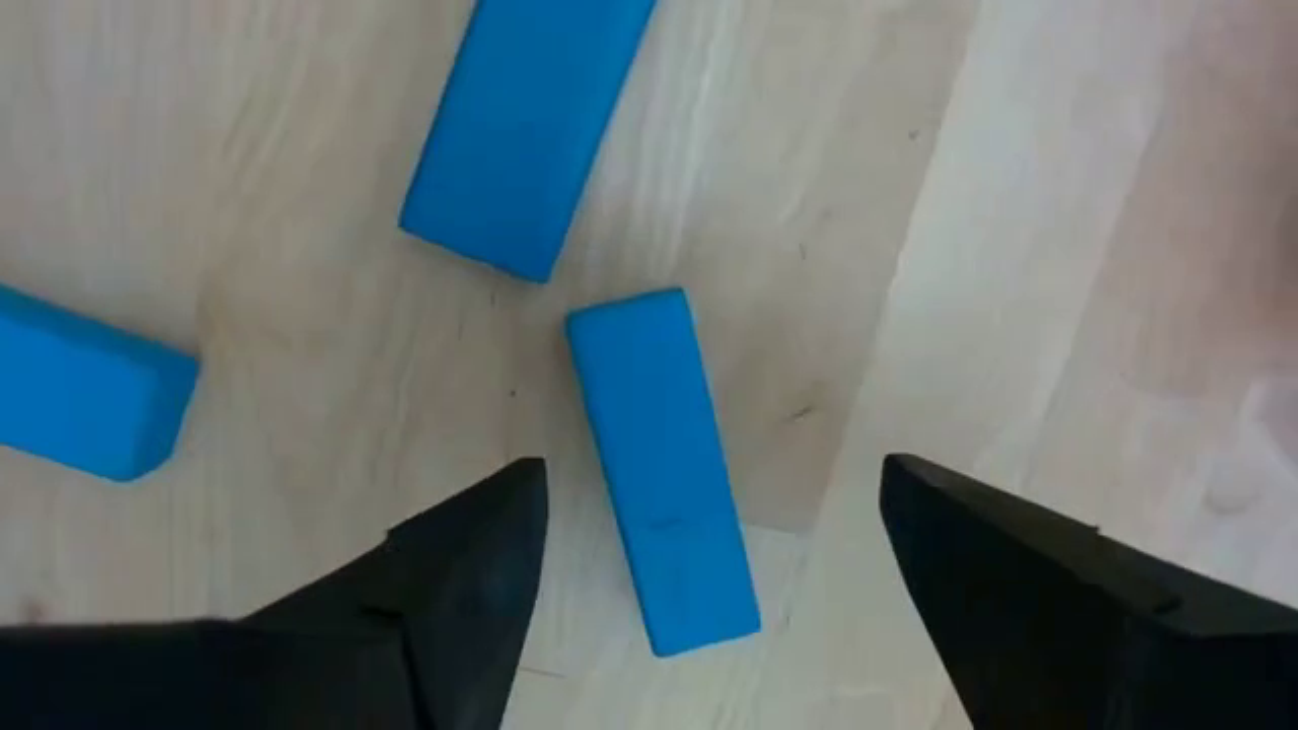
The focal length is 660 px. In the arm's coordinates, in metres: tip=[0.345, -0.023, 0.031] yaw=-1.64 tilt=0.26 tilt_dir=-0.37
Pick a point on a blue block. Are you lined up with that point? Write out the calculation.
Blue block: at (662, 471)
Where the gripper would land: (698, 450)
Gap right in the picture ≈ -0.007 m
Gap up in the picture ≈ -0.003 m
Picture right, in the arm's axes = (cos(yaw), sin(yaw)) = (cos(-1.64), sin(-1.64)) = (-0.069, -0.998)
Picture up, in the arm's axes = (-sin(yaw), cos(yaw)) = (0.998, -0.069)
Move = gap right × picture right + gap up × picture up = -0.007 × (-0.069, -0.998) + (-0.003) × (0.998, -0.069) = (-0.003, 0.007) m
Goal = tip + move = (0.345, -0.023) + (-0.003, 0.007) = (0.342, -0.016) m
Length of the move = √((-0.003)² + 0.007²) = 0.008 m
Lined up (within 0.02 m)? 0.008 < 0.02, so yes
